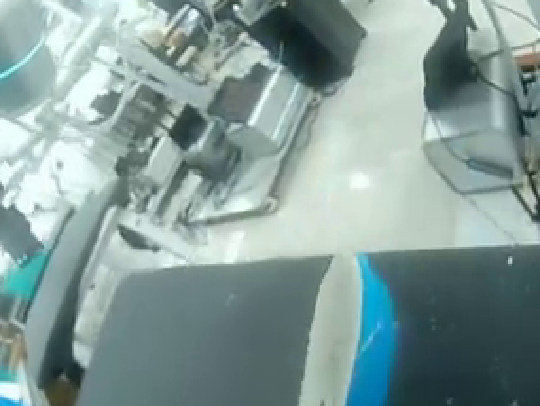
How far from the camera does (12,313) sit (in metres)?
4.673

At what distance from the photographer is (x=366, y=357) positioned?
0.079m

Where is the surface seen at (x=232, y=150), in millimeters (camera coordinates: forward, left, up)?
(2318, 218, 307)

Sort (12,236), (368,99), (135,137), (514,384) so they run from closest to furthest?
(514,384), (12,236), (368,99), (135,137)

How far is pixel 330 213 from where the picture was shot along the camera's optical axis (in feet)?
5.057

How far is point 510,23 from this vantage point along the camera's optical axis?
4.249 feet

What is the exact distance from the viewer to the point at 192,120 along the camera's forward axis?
2.337 metres

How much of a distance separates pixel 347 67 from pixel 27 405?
2.096 metres

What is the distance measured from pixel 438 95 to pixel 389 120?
72.7 cm

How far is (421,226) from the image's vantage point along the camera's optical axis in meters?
1.157

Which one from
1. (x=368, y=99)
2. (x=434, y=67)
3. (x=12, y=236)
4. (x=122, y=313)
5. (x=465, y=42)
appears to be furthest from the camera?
(x=368, y=99)

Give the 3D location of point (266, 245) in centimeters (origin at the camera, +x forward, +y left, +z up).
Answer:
(175.9, 1.6, -18.7)

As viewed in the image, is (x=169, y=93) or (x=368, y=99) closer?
(x=368, y=99)

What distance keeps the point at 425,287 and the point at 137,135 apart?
392.4 cm

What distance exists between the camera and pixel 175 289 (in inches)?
17.14

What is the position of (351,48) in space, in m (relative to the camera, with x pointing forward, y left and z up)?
(2.104, -0.435, 0.883)

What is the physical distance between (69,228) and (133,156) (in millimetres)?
1751

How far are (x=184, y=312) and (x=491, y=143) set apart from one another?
2.481 ft

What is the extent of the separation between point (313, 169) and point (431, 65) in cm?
104.2

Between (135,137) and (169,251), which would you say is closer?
(169,251)

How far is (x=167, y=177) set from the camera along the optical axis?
320.9 cm

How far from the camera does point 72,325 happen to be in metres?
1.052

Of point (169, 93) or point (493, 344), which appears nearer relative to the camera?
point (493, 344)
